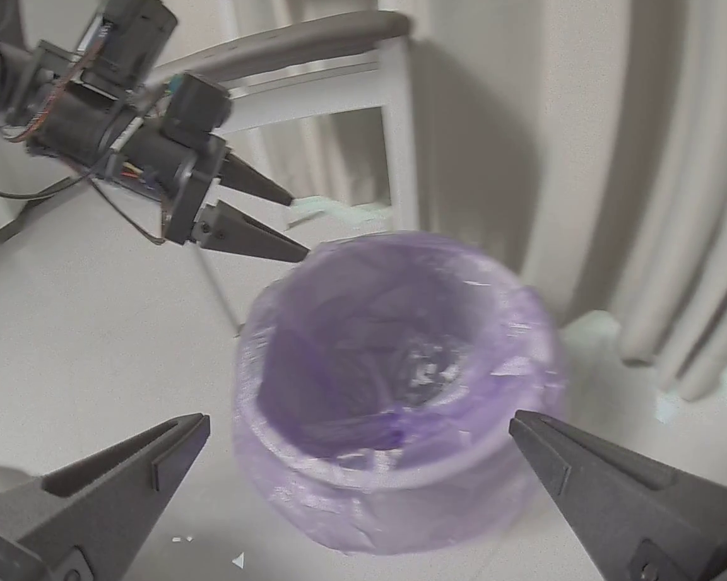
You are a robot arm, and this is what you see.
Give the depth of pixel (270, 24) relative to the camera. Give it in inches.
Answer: 24.8 inches
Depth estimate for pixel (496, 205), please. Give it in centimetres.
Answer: 47.8 centimetres
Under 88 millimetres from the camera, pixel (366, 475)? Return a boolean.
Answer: false
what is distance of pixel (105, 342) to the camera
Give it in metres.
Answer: 0.620 metres
